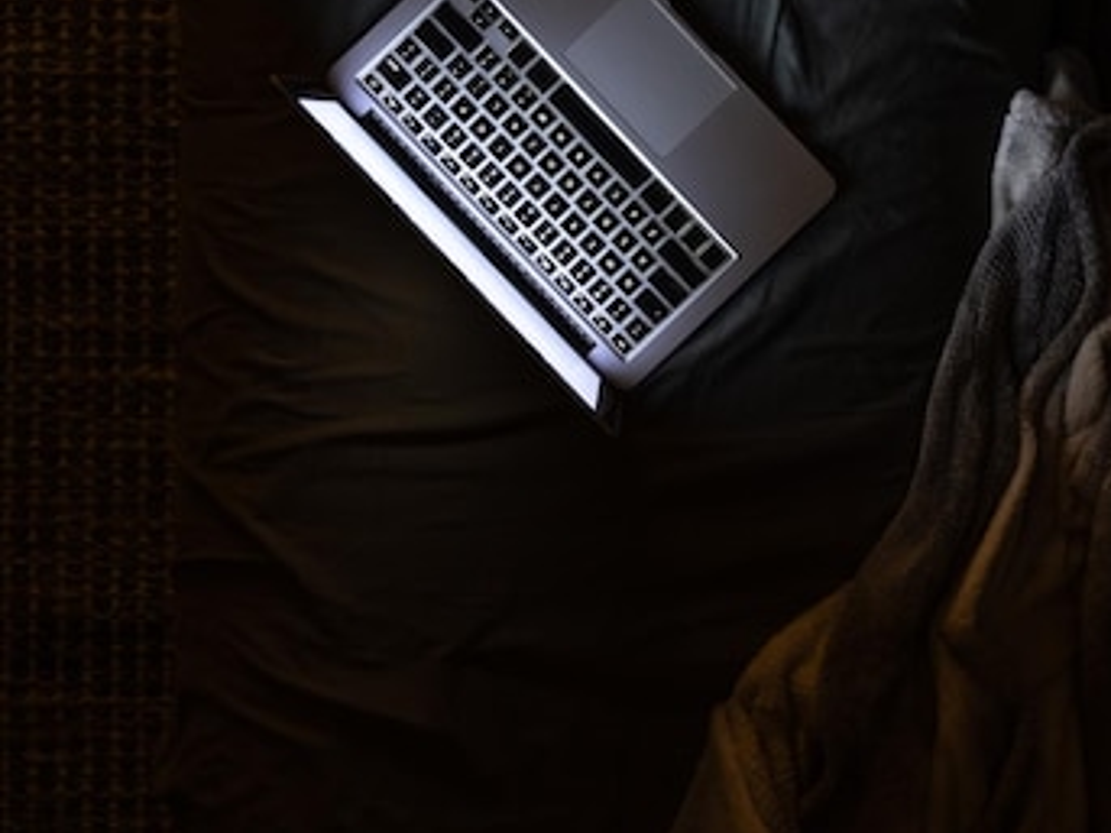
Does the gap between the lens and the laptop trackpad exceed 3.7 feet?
yes
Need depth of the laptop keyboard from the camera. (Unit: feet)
6.5
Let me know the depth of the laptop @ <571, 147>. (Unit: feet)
6.5
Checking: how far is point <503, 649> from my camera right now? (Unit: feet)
6.5
